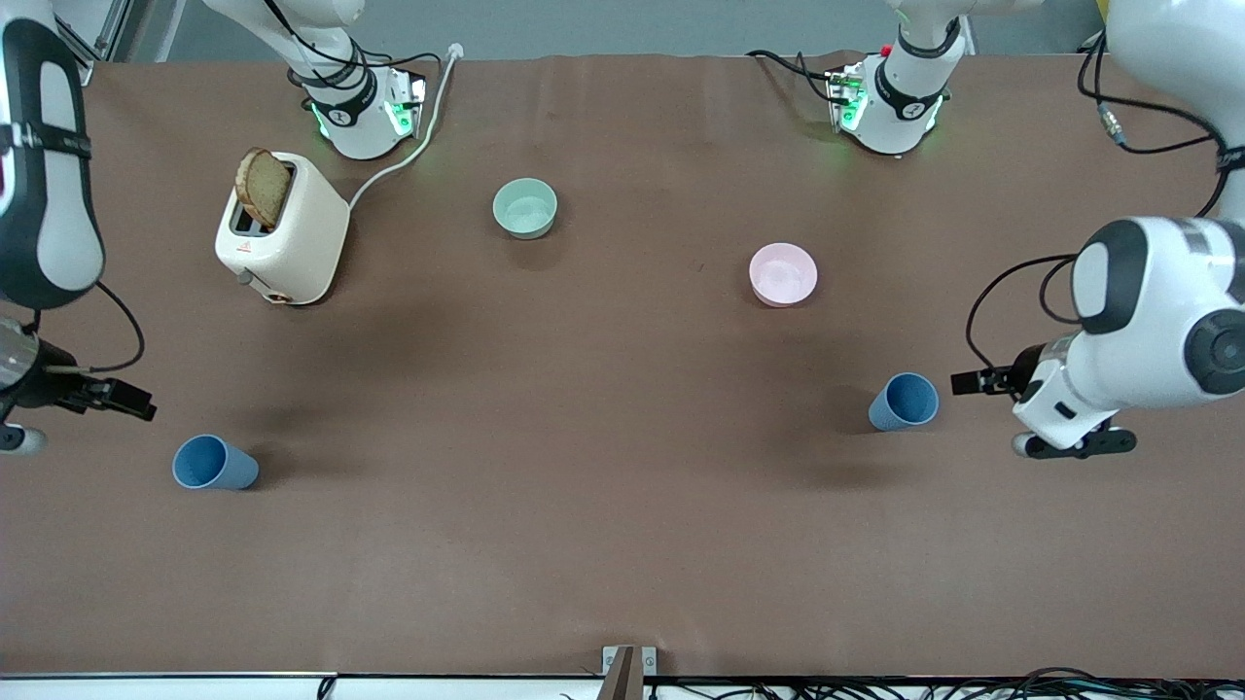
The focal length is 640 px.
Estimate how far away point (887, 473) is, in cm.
105.4
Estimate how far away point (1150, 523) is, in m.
1.02
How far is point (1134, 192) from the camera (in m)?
1.24
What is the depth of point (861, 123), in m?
1.27
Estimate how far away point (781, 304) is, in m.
1.16
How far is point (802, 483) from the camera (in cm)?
105.5
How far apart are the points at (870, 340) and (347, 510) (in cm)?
94.0
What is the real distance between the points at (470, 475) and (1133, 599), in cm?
105.5
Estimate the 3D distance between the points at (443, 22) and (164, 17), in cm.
112.9
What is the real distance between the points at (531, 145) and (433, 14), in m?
1.64
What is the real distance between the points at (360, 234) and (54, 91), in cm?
65.4
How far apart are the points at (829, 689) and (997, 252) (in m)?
0.84
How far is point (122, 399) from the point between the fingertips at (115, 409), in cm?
10.9
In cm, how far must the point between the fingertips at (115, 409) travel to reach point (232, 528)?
29.4
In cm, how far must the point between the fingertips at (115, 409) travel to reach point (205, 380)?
30.2
